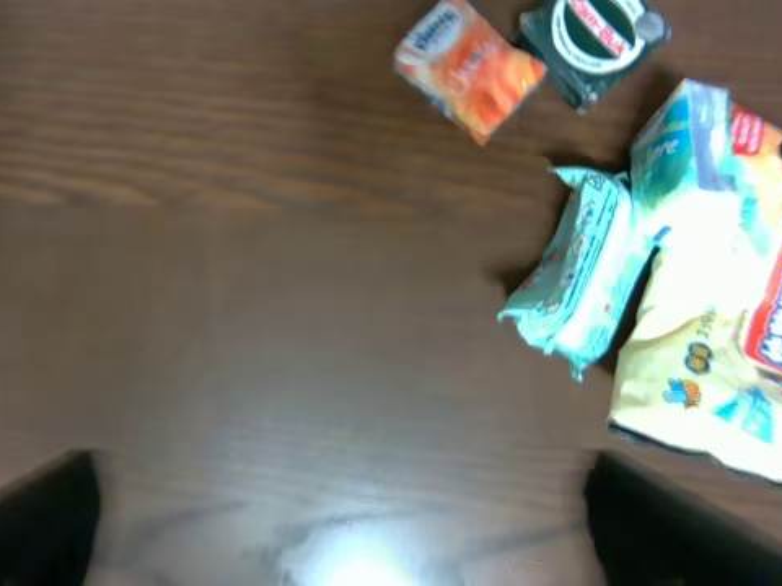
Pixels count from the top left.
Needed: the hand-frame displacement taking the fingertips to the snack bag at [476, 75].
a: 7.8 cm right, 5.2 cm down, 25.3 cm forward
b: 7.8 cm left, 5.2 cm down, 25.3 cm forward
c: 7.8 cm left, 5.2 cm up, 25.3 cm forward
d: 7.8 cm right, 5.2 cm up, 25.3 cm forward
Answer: d
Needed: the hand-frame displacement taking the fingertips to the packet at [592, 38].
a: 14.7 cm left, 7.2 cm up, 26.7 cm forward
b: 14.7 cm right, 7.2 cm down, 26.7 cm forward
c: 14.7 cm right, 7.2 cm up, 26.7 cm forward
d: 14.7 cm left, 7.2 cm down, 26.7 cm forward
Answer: c
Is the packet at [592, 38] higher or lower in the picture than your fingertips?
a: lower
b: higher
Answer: b
